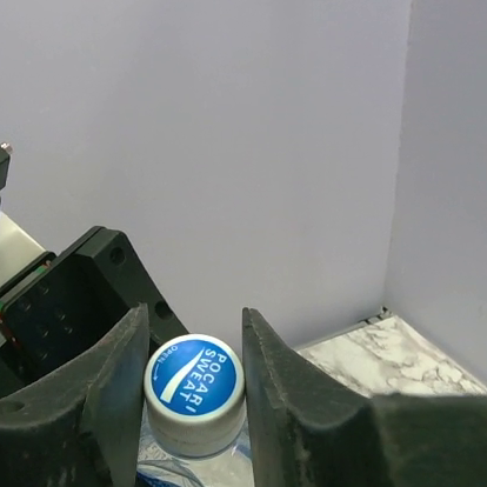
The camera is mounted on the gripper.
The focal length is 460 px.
Measured at the fingertips, my distance to the blue Pocari Sweat label at (193,374) is 22 millimeters.
